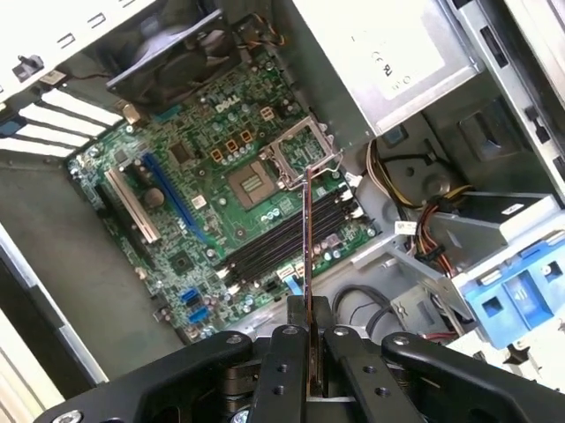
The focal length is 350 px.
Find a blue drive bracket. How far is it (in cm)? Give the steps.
Location: (510, 306)
Edge pixels: (509, 263), (545, 321)
Size in pixels = √((545 − 509)² + (321 − 263)²) = 68 px
Real size ≈ 4.3 cm
Depth = focal length × real size ÷ size in pixels = 350 × 4.3 ÷ 68 = 22.1 cm
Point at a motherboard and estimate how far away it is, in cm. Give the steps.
Location: (192, 189)
Edge pixels: (128, 258), (331, 137)
Size in pixels = √((331 − 128)² + (258 − 137)²) = 236 px
Real size ≈ 24.8 cm
Depth = focal length × real size ÷ size in pixels = 350 × 24.8 ÷ 236 = 36.8 cm
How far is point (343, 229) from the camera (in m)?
0.370
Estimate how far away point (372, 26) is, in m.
0.217
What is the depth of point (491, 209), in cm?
26.0
